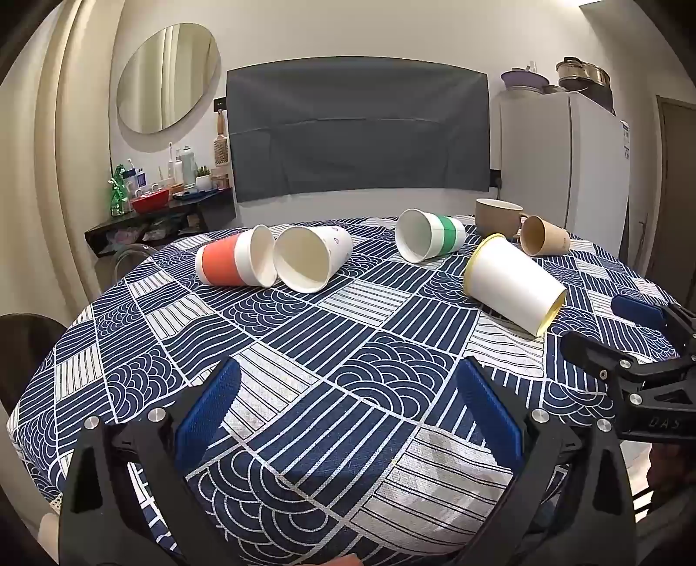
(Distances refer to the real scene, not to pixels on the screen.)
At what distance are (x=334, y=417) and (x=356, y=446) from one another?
0.03 meters

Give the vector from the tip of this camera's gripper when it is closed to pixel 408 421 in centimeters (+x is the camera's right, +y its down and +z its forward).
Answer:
(3.8, 4.9, 1.5)

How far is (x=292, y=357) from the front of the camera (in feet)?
0.67

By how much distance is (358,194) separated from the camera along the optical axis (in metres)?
1.08

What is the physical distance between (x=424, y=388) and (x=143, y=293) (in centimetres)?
38.1

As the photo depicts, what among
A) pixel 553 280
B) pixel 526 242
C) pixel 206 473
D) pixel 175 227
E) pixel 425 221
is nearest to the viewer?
pixel 206 473

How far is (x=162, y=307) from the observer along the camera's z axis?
0.28 meters

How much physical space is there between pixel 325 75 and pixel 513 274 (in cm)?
108.7

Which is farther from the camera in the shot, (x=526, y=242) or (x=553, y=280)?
(x=526, y=242)

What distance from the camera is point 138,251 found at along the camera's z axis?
69.9 cm

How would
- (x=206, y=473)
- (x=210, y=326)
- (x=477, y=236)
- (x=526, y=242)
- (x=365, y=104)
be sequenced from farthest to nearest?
(x=365, y=104) → (x=477, y=236) → (x=526, y=242) → (x=210, y=326) → (x=206, y=473)

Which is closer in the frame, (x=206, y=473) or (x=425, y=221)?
(x=206, y=473)

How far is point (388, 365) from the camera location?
192mm

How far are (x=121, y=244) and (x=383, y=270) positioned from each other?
106.9 centimetres

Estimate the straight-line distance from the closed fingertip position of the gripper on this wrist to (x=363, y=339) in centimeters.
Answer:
9.4

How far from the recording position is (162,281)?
1.133 ft

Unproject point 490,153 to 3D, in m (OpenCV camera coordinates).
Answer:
(0.684, -0.620, 1.038)

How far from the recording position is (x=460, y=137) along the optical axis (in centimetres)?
100.3

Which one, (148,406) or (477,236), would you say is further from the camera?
(477,236)

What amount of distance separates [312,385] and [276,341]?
0.203 ft

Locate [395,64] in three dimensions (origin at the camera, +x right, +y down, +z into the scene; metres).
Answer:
(0.206, -0.930, 0.845)

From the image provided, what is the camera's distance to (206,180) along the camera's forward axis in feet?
3.13

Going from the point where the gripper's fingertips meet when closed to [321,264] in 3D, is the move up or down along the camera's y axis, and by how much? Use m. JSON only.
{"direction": "up", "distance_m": 0.056}

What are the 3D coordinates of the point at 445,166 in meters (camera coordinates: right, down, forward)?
(0.439, -0.521, 1.058)

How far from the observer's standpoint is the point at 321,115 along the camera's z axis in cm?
92.9

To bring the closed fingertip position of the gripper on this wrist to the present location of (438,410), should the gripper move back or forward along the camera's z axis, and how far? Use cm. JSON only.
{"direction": "forward", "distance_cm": 2.0}

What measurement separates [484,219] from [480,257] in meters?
0.28
